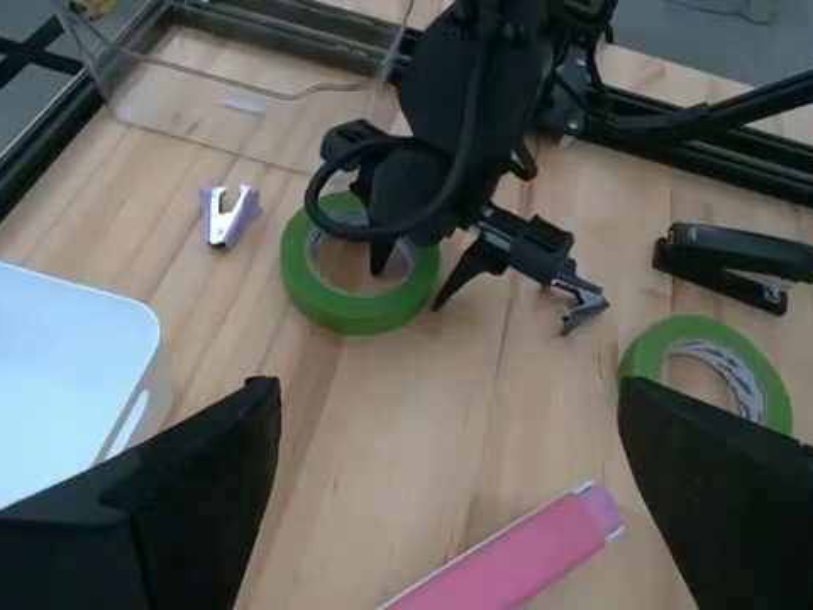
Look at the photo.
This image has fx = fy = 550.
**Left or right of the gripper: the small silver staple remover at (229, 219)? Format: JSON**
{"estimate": "left"}

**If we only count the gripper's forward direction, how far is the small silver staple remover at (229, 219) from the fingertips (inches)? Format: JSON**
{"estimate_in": 12.8}

